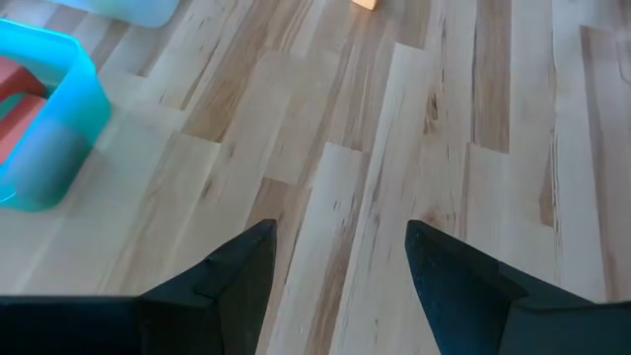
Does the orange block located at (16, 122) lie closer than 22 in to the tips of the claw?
yes
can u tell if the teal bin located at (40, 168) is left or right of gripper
left
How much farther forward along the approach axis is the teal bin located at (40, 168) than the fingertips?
about 4.3 in
